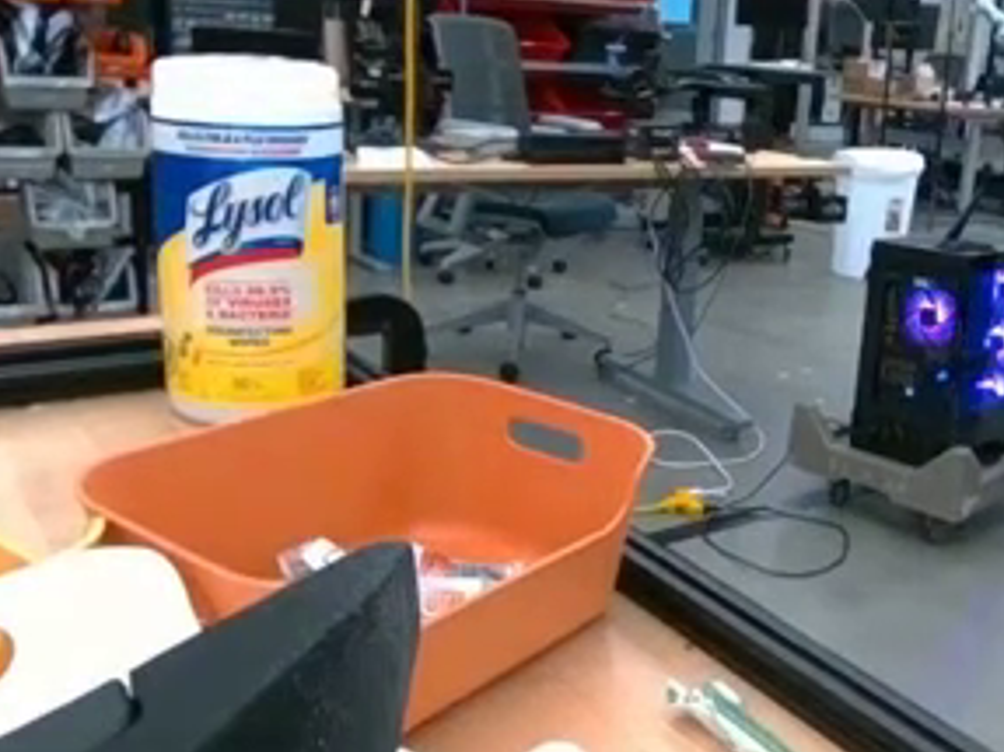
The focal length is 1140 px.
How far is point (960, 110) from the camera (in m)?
4.710
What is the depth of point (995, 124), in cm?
488.2
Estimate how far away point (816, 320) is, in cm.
414.5
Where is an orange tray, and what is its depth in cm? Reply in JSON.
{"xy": [449, 463], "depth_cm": 55.1}
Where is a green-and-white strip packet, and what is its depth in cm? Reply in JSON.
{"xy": [708, 701], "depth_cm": 43.2}
